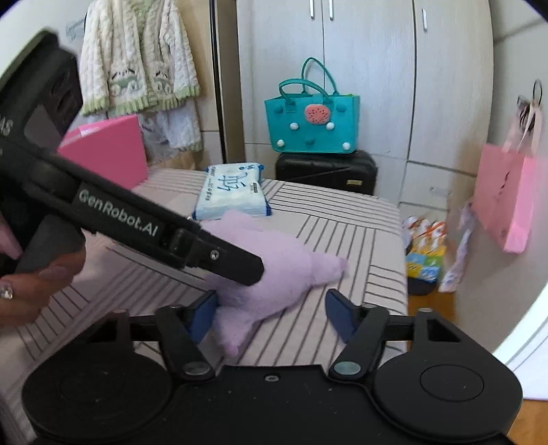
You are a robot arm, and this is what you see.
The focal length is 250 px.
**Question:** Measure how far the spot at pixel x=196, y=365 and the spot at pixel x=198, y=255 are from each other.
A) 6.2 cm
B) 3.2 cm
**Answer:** A

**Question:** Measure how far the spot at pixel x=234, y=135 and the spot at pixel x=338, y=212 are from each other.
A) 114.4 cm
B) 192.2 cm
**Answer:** A

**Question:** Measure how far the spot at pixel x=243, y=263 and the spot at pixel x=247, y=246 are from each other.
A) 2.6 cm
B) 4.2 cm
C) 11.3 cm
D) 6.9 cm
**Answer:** A

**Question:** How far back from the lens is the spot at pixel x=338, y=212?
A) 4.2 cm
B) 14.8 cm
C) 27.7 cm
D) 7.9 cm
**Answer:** C

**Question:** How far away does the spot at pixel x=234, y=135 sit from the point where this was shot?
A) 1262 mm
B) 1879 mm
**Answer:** A

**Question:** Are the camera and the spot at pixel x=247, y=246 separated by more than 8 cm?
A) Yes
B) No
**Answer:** A

